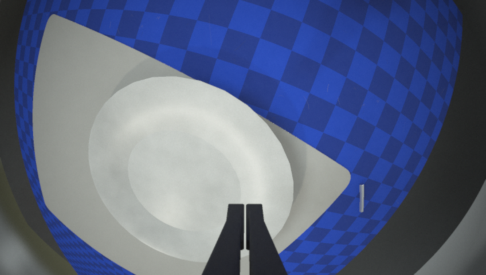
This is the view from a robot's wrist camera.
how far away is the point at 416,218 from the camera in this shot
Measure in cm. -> 121.3 cm
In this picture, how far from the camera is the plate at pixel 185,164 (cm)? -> 14.7 cm
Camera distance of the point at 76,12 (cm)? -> 10.3 cm
